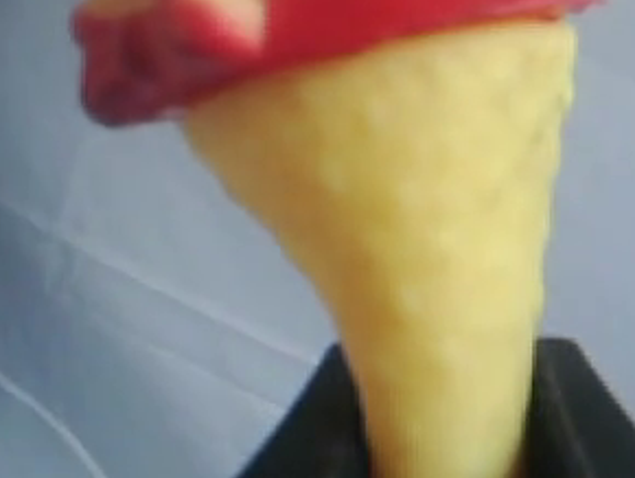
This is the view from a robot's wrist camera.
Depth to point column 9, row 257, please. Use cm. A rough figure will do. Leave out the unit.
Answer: 67
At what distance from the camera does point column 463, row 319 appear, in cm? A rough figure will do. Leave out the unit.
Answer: 9
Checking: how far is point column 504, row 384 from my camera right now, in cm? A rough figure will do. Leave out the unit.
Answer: 10
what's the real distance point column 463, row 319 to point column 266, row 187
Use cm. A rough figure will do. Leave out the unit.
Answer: 2
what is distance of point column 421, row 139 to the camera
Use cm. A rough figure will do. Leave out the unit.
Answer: 9
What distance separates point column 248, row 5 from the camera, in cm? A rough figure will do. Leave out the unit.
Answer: 9
